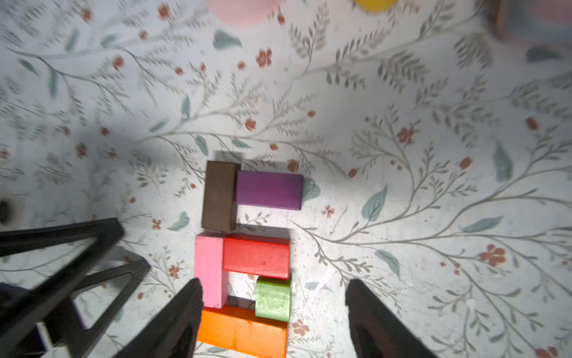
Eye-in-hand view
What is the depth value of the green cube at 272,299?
175 millimetres

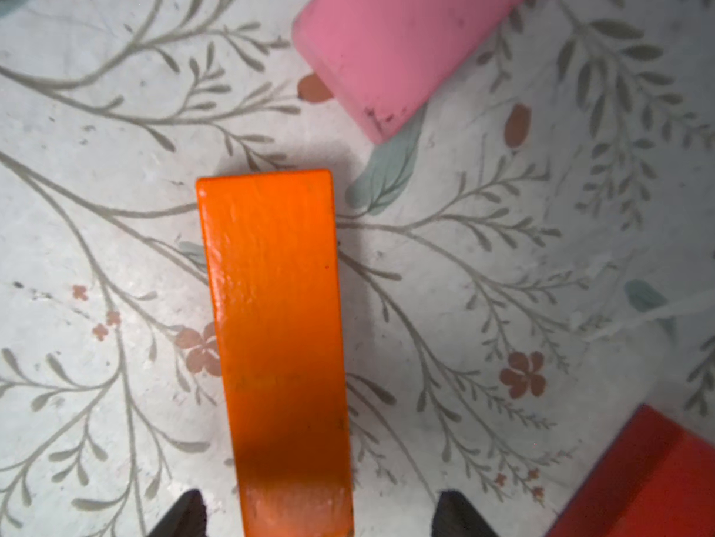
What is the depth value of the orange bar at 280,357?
89 millimetres

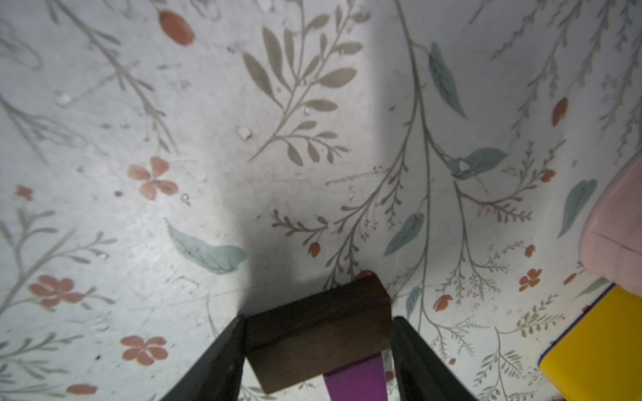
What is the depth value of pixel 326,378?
100 millimetres

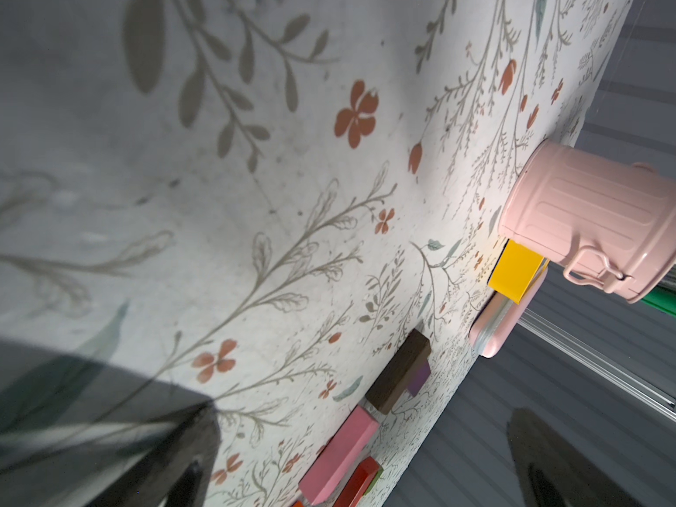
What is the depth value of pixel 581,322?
674 millimetres

